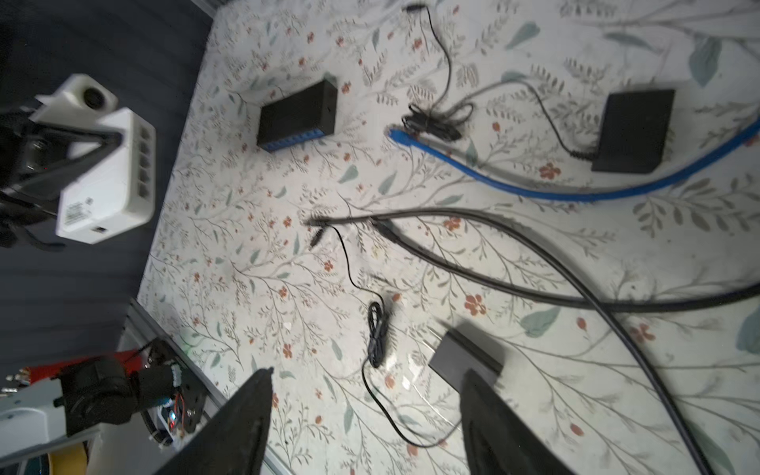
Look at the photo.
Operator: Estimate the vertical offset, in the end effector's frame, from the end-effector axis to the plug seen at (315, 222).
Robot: down: 6.1 centimeters
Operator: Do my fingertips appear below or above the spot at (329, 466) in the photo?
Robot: above
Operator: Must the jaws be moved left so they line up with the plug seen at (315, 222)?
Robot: yes
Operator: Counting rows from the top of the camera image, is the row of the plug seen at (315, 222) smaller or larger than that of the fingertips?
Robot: smaller
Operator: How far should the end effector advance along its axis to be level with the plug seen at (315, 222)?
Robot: ~25.9 centimeters
